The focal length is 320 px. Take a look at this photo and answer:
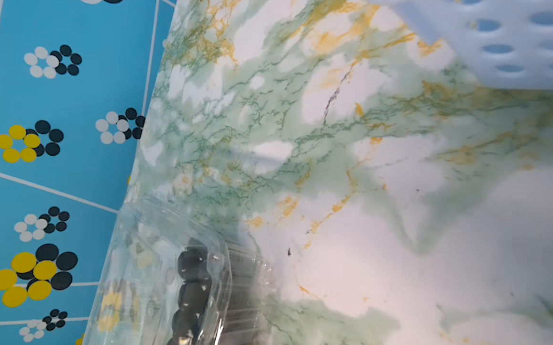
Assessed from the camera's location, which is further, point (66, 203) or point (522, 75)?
point (66, 203)

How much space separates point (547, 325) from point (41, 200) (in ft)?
1.70

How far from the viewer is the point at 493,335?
0.407ft

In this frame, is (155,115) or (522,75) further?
(155,115)

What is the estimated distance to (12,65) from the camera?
1.247 feet

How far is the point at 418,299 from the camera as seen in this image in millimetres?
144

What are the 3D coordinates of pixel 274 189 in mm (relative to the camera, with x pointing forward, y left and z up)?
(222, 1, -11)

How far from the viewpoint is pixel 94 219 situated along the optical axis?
0.47m

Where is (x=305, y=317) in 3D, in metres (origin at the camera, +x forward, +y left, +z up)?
(0.181, -0.016, -0.078)

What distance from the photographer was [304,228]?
0.20 m

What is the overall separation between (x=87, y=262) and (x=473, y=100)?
523 millimetres

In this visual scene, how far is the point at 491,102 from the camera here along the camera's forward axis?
14.5cm

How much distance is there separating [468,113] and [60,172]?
0.48 metres

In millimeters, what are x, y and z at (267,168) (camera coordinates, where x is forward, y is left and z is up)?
(233, 7, 2)

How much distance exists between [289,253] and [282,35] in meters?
0.16

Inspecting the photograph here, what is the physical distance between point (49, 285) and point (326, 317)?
0.46 meters

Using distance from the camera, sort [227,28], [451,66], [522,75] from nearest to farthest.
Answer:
[522,75] < [451,66] < [227,28]

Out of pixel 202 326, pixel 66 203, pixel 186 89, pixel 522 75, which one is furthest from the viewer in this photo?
pixel 66 203

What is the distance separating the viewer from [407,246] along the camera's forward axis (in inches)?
6.03

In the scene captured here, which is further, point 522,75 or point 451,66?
point 451,66

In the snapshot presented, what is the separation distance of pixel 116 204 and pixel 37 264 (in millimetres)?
131

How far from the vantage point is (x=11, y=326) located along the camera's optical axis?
417 millimetres

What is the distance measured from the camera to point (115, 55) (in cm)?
45.5
